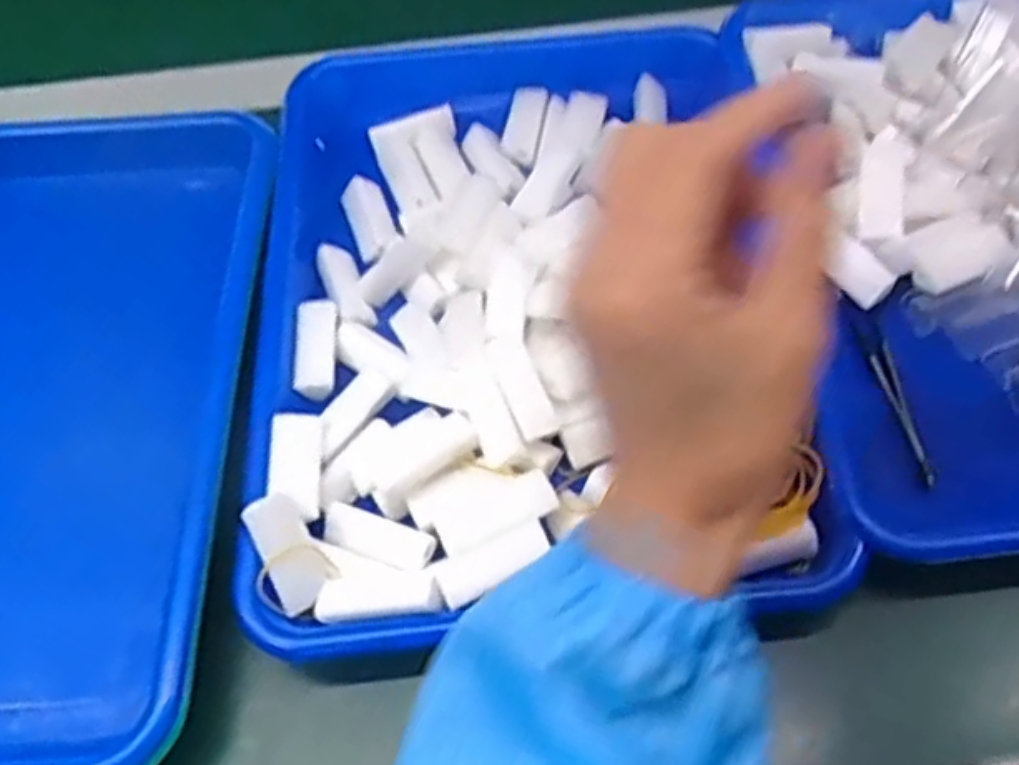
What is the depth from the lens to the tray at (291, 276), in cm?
45.8
